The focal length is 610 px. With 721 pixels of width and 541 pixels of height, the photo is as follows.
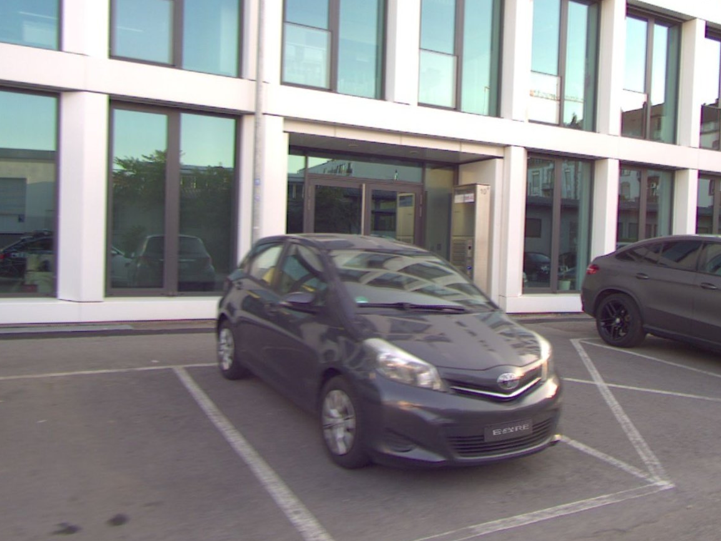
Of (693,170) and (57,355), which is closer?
(57,355)

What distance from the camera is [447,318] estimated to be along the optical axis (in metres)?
4.30

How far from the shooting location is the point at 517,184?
12.5 metres

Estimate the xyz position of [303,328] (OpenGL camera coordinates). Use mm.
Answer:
(-413, -405, -4456)

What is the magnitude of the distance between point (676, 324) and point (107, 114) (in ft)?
28.4

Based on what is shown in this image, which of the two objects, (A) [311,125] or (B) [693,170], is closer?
(A) [311,125]

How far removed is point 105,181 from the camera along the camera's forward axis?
918 centimetres

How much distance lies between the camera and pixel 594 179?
538 inches

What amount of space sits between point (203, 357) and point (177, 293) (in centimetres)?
285

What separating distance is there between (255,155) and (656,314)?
20.9 feet

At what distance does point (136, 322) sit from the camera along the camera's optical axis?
9.08 meters

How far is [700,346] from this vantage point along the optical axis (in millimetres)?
9372

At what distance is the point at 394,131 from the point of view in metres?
11.3

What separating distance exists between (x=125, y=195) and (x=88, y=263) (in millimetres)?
19339

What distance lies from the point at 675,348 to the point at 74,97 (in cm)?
934

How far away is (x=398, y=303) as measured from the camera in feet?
14.9

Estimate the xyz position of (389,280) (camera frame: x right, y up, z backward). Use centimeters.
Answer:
(29, -9, -611)

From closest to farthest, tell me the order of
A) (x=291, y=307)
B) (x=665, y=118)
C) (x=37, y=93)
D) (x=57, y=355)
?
(x=291, y=307), (x=57, y=355), (x=37, y=93), (x=665, y=118)

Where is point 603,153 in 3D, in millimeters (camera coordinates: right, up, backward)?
(5330, 2458, -13509)

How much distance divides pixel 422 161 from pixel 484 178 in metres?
2.28

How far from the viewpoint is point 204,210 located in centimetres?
2654

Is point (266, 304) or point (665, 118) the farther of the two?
point (665, 118)

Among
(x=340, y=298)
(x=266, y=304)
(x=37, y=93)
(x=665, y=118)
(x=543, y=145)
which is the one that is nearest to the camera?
(x=340, y=298)
